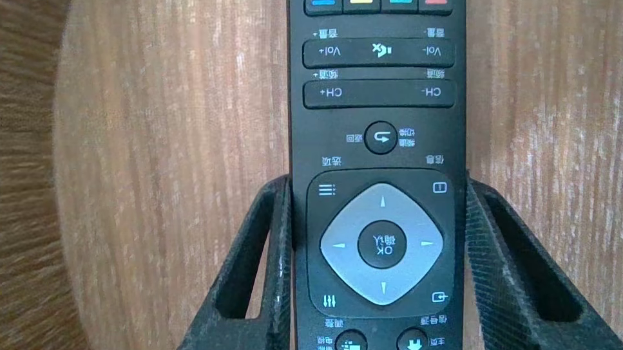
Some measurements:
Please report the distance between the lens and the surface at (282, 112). 14.0cm.
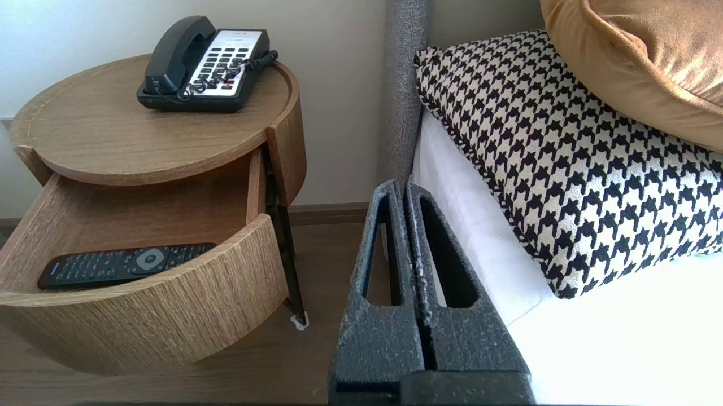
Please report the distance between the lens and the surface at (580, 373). 29.3cm.
